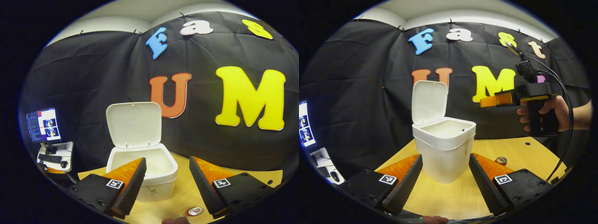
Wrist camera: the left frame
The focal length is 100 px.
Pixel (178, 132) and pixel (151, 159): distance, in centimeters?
Close to 25.6 centimeters.
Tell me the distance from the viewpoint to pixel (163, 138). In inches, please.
Maybe 26.0 inches.
